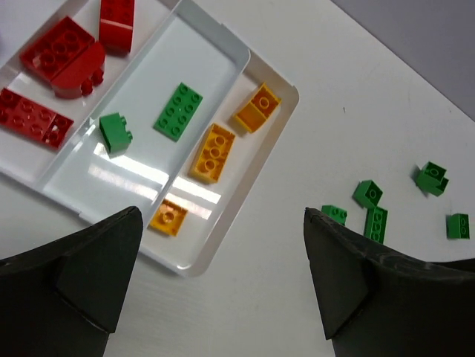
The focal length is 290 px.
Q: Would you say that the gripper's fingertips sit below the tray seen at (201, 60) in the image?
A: yes
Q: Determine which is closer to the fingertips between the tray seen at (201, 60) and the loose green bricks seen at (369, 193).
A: tray
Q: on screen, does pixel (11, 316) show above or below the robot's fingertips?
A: below
